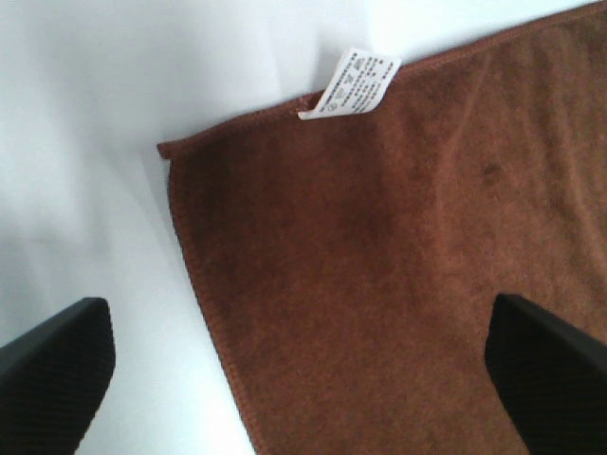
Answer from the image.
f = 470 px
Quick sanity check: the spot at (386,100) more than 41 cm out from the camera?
No
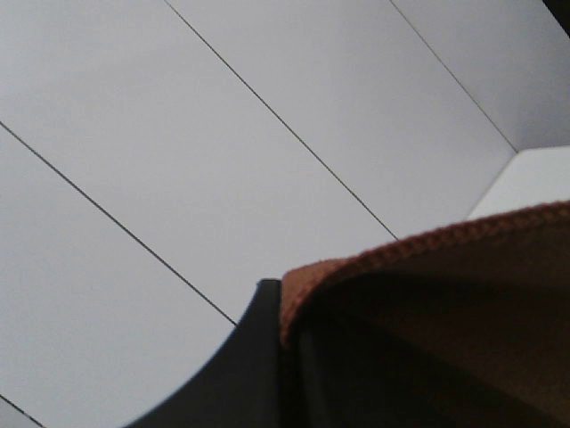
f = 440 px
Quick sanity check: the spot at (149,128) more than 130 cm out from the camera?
No
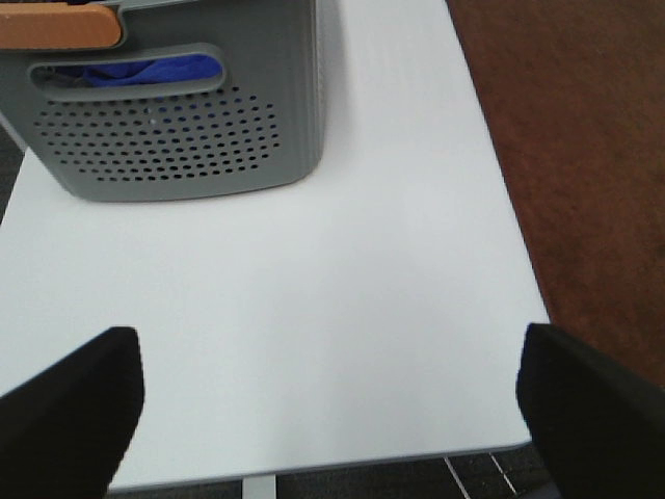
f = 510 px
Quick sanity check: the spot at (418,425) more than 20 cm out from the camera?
Yes
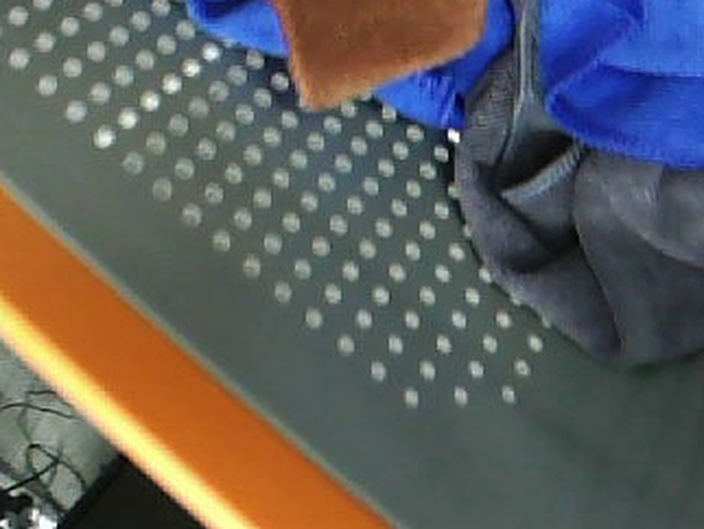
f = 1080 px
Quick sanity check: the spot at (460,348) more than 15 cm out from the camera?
Yes
